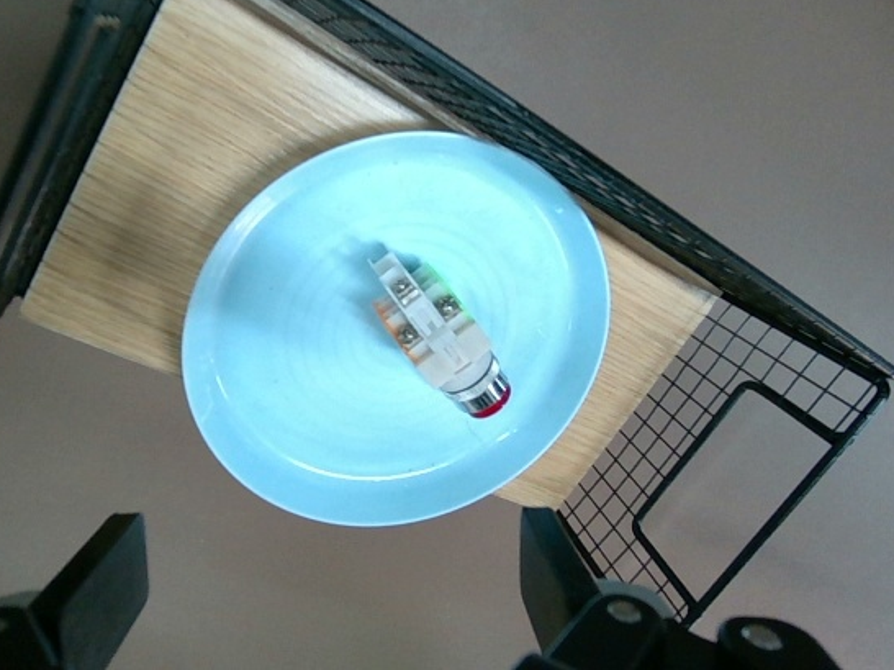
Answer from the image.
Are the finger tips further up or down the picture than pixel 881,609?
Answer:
up
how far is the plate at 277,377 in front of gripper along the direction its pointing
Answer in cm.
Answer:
11.4 centimeters
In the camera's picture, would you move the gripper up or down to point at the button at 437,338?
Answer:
up
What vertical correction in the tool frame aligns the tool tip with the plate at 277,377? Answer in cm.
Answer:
up 1.1 centimeters
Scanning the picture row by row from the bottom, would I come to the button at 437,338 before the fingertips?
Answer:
no
